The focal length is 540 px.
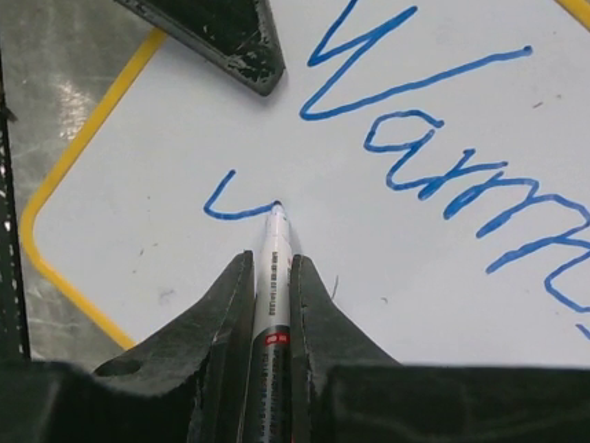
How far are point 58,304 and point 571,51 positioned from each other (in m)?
0.324

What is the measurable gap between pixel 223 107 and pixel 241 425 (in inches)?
4.70

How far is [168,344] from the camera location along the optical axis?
87 mm

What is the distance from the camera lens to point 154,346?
3.42 inches

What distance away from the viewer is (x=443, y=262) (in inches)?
7.15

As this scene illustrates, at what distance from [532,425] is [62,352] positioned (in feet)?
1.198

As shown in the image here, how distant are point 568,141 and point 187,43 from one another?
12.7 centimetres

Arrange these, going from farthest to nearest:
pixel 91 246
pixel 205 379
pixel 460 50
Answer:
pixel 91 246 → pixel 460 50 → pixel 205 379

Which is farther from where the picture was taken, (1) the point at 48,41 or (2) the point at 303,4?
(1) the point at 48,41

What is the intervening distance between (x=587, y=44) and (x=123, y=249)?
6.83 inches

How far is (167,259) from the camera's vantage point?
0.204 m

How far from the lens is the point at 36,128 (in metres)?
0.366

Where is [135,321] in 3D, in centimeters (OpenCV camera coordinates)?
(-6.2, 3.8, 20.9)

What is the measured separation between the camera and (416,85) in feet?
0.567

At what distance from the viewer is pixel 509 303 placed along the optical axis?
17.9 centimetres

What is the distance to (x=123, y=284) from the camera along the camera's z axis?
209 millimetres

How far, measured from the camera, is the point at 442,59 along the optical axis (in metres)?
0.169

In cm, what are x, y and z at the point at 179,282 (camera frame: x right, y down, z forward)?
(-4.3, 2.3, 20.4)

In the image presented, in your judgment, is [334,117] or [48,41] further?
[48,41]

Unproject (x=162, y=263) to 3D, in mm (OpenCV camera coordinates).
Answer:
(-50, 16, 204)

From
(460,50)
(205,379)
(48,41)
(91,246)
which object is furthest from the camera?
(48,41)

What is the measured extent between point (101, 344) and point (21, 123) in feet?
0.525
